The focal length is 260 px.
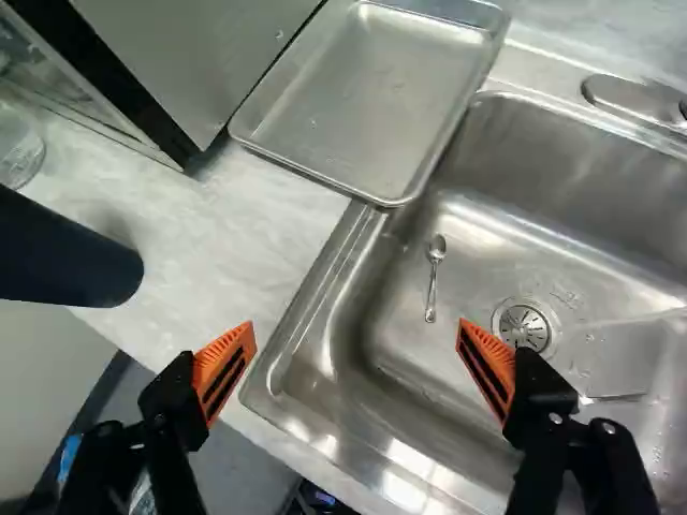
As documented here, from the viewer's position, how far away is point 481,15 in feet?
0.988

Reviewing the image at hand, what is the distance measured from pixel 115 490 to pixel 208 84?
0.313 metres

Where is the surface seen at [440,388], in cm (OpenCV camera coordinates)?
(13.7, 19.1, 39.8)

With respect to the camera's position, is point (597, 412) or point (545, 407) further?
point (597, 412)

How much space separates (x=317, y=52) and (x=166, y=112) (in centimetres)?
20.9

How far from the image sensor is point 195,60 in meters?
0.224

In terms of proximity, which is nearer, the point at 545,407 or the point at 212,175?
the point at 545,407

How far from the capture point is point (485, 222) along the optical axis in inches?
17.24

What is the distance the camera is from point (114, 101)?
0.188 metres

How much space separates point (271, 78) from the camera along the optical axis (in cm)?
30.0

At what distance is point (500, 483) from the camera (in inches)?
7.84

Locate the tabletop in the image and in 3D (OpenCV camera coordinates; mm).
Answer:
[203,246], at (-158, -23, 265)

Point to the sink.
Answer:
(376,386)

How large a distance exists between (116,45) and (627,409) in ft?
2.349

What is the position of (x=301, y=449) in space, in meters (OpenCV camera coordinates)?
(-0.045, 0.155, 0.214)

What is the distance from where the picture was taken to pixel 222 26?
23.0cm

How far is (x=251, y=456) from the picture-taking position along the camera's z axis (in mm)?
848

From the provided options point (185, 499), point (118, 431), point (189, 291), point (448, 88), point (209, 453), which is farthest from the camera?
point (209, 453)

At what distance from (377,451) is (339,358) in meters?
0.080
